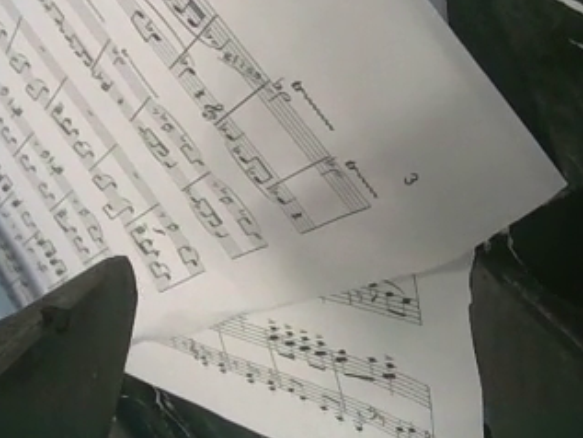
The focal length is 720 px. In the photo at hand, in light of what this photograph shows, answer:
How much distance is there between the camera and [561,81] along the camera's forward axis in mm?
122

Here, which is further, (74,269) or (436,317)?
(74,269)

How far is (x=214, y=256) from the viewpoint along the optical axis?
0.211 meters

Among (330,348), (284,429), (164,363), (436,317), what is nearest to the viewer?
(436,317)

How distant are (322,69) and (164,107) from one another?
5.8cm

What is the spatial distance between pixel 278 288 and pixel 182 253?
0.038 m

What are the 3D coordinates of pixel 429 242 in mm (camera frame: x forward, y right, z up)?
(155, 30, -5)

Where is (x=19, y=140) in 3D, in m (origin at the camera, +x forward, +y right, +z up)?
(0.254, -0.096, 0.028)

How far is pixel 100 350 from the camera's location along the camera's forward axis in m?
0.126

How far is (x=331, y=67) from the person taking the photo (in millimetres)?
145

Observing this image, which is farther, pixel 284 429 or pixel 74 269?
pixel 74 269

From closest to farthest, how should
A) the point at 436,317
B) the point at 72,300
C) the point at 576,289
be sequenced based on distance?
the point at 72,300, the point at 576,289, the point at 436,317

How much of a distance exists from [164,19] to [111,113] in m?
0.046

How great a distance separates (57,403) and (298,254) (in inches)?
3.54

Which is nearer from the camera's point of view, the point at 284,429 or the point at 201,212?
the point at 201,212

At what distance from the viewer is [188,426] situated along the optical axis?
280 millimetres

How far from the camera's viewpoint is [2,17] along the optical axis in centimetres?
21.8

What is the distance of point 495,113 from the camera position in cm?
12.9

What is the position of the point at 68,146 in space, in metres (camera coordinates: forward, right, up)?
(0.233, -0.072, 0.024)

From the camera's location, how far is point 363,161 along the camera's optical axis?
0.154m

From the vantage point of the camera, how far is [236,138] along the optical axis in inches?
6.93
